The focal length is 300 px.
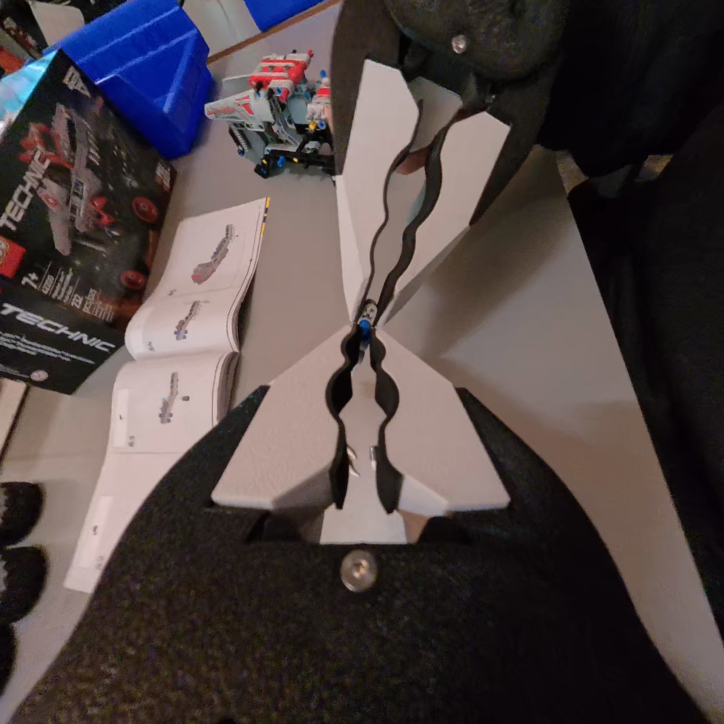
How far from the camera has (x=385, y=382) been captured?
101 mm

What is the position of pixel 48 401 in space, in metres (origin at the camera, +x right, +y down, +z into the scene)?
(-0.348, 0.043, 0.338)

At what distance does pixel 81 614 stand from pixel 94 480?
3.97 inches

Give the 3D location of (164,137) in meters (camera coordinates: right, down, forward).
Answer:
(-0.267, -0.304, 0.411)

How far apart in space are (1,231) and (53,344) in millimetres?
99

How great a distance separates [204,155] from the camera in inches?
16.69

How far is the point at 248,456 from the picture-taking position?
0.07 metres

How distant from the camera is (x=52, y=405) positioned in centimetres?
33.3

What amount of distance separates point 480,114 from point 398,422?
133 mm

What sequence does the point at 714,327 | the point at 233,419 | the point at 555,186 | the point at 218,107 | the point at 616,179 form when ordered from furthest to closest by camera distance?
the point at 218,107, the point at 616,179, the point at 555,186, the point at 714,327, the point at 233,419

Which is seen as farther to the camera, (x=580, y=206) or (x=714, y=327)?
(x=580, y=206)

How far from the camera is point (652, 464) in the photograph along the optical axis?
6.52 inches

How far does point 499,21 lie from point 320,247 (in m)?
0.21

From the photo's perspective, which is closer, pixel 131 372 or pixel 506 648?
pixel 506 648

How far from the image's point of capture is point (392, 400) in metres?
0.10

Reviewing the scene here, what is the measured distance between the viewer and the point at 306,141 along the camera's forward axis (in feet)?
0.98

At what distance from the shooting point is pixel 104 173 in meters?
0.33
